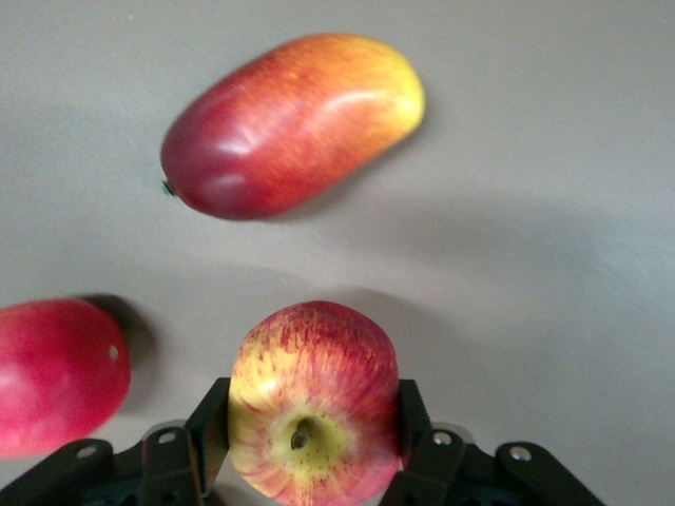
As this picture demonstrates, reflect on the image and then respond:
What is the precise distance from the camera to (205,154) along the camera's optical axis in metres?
0.170

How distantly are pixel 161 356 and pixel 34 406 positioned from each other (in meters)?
0.068

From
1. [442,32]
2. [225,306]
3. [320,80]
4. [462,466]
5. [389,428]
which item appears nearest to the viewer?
[462,466]

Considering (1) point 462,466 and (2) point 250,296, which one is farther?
(2) point 250,296

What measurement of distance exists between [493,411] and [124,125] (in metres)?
0.260

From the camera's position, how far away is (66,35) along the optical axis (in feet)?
0.721

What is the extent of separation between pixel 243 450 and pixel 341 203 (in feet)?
0.426

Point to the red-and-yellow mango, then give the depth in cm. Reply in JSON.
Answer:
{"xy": [290, 120], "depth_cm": 16.3}

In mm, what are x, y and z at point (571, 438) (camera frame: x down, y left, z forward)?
(102, -129, 228)

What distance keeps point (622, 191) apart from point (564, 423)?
130 mm

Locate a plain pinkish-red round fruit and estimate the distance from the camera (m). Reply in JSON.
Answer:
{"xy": [53, 373], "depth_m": 0.181}

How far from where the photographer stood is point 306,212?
222 mm

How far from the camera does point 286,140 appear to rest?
0.540 ft

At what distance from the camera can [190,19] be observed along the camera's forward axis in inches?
8.43

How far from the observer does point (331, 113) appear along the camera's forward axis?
164 millimetres

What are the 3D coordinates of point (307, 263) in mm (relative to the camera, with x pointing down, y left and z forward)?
(3, 18, 226)

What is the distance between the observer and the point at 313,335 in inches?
5.50

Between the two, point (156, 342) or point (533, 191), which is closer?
point (533, 191)

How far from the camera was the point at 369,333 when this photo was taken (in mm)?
149
